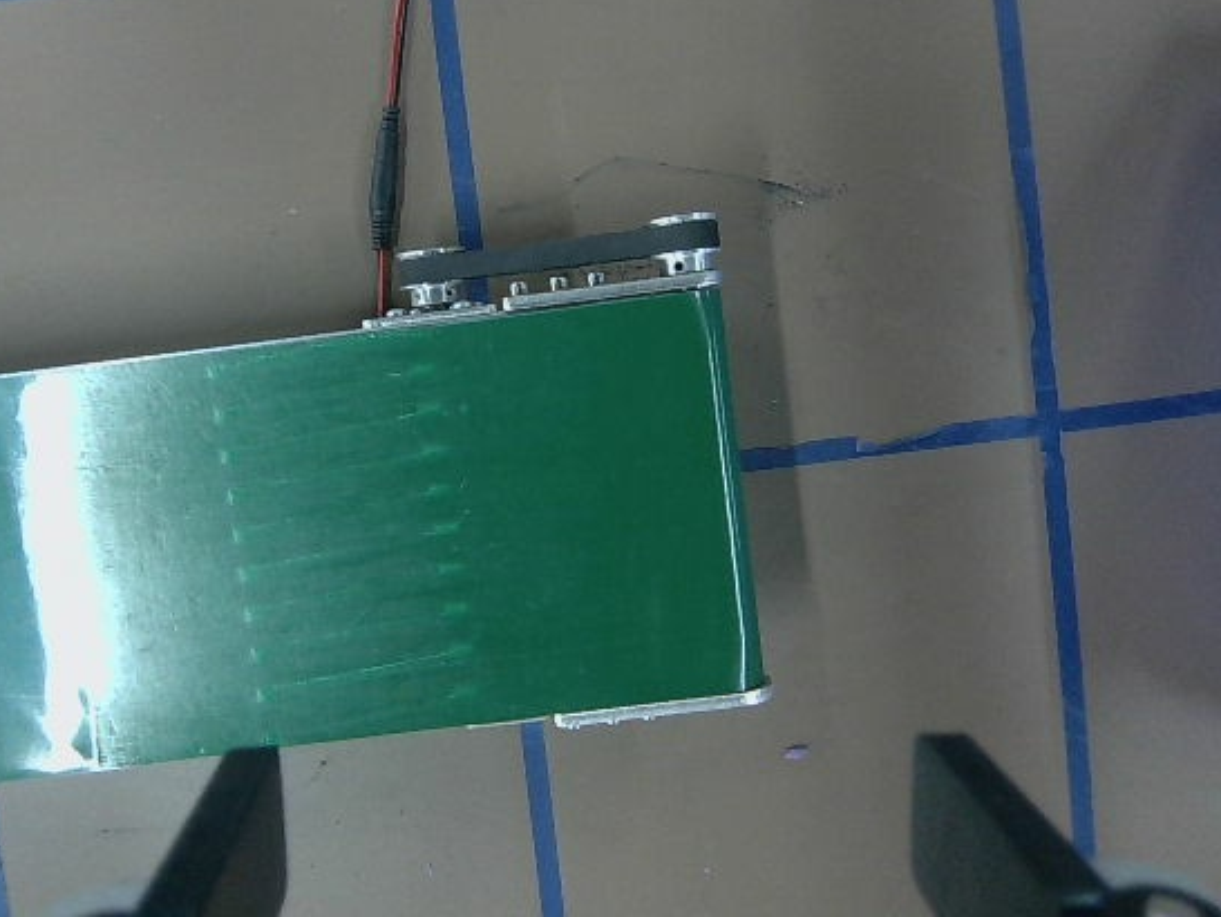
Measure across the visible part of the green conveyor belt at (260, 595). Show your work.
Real size: about 14.7 cm
Endpoints: (231, 350), (279, 743)
Apparent size = sqrt((279 - 231)^2 + (743 - 350)^2) = 396 px
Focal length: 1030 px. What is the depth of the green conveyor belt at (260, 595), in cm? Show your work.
Depth = focal length * real size / apparent size = 1030 * 14.7 / 396 = 38.2 cm
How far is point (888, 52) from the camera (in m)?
0.440
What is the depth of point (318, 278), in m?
0.443
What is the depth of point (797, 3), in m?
0.439
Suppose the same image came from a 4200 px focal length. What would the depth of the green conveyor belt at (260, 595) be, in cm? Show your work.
Depth = focal length * real size / apparent size = 4200 * 14.7 / 396 = 155.9 cm
